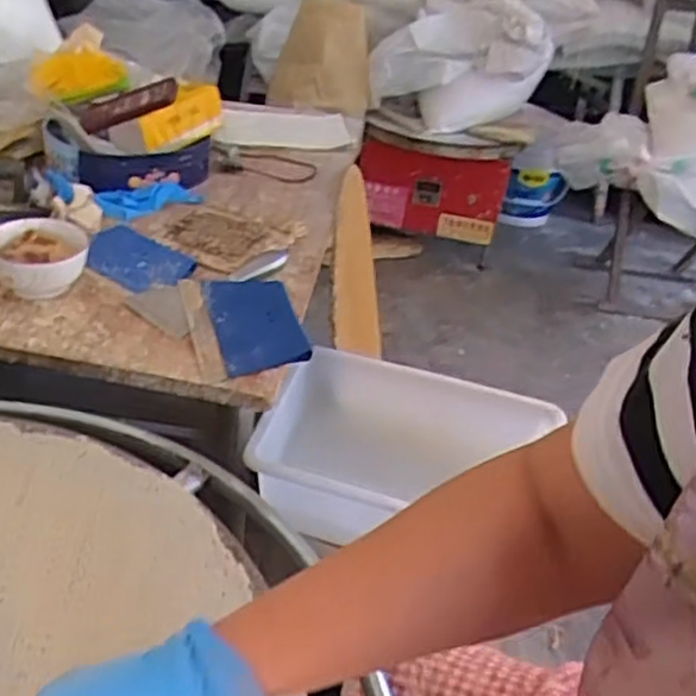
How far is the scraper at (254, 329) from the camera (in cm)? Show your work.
Edge pixels: (195, 329), (303, 329)
Real span ≈ 12.4 cm
Span in pixels = 303 - 195 = 108 px
Focal length ≈ 800 px
Depth = focal length * real span / span in pixels = 800 * 12.4 / 108 = 91.9 cm
